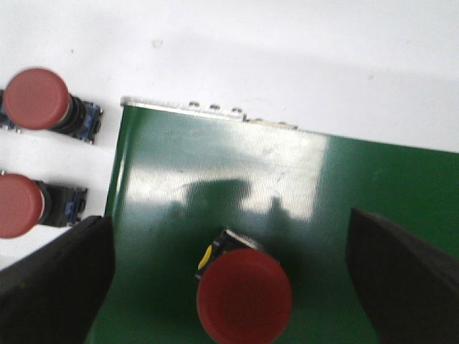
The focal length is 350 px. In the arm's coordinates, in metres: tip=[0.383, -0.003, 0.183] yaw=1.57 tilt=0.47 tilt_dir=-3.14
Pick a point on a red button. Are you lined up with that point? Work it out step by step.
Red button: pixel (244, 295)
Where the gripper would land: (224, 230)
Error right in the picture ~ 0.008 m
Error up in the picture ~ -0.020 m
Picture right, in the arm's axes = (cos(yaw), sin(yaw)) = (cos(1.57), sin(1.57)) = (0.001, 1.000)
Picture up, in the arm's axes = (-sin(yaw), cos(yaw)) = (-1.000, 0.001)
Move = error right * picture right + error up * picture up = 0.008 * (0.001, 1.000) + (-0.020) * (-1.000, 0.001) = (0.020, 0.008) m
New position = tip + move = (0.383, -0.003) + (0.020, 0.008) = (0.403, 0.005) m
Length of the move = sqrt(0.020**2 + 0.008**2) = 0.022 m
Lined up (within 0.02 m)? 0.022 >= 0.02, so no
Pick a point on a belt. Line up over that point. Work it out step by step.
Belt: pixel (287, 186)
Where the gripper would land: (224, 230)
Error right in the picture ~ 0.038 m
Error up in the picture ~ 0.027 m
Picture right, in the arm's axes = (cos(yaw), sin(yaw)) = (cos(1.57), sin(1.57)) = (0.001, 1.000)
Picture up, in the arm's axes = (-sin(yaw), cos(yaw)) = (-1.000, 0.001)
Move = error right * picture right + error up * picture up = 0.038 * (0.001, 1.000) + 0.027 * (-1.000, 0.001) = (-0.027, 0.038) m
New position = tip + move = (0.383, -0.003) + (-0.027, 0.038) = (0.356, 0.035) m
Length of the move = sqrt((-0.027)**2 + 0.038**2) = 0.047 m
Lined up to begin with (within 0.02 m)? 0.047 >= 0.02, so no
